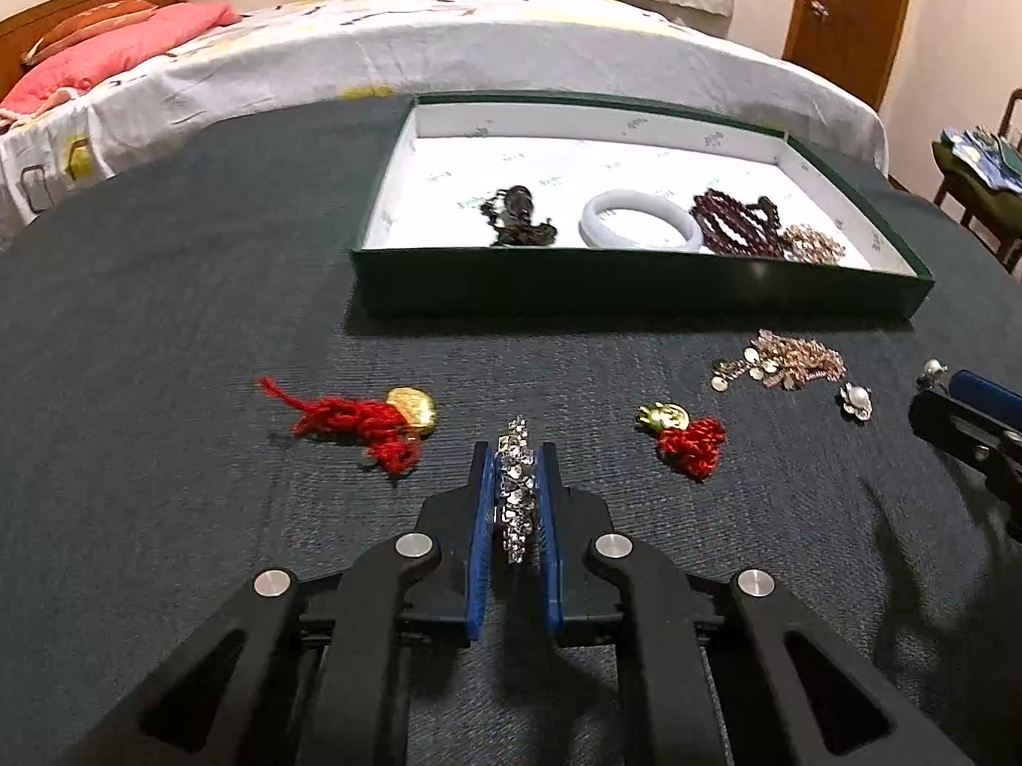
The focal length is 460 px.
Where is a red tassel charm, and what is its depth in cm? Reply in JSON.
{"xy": [691, 447], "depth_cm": 14.4}
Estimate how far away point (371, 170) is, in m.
0.289
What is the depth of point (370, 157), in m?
0.305
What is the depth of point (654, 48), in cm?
49.1
